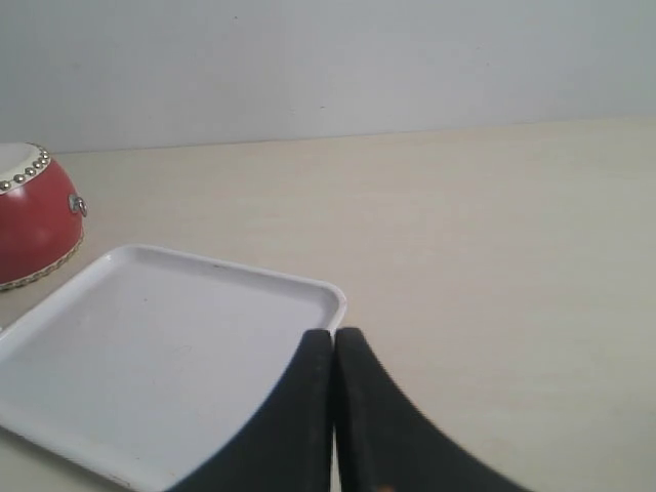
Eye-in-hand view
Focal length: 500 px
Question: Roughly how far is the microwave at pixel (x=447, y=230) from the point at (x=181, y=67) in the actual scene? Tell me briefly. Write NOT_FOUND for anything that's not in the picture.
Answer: NOT_FOUND

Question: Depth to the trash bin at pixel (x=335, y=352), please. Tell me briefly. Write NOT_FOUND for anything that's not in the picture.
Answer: NOT_FOUND

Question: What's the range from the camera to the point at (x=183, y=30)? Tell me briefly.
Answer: The depth is 63.7 cm.

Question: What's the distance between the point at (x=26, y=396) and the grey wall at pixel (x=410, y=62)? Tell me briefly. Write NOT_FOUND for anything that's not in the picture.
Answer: About 52.5 cm.

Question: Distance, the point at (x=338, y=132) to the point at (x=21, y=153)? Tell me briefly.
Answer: Around 37.7 cm, point to point.

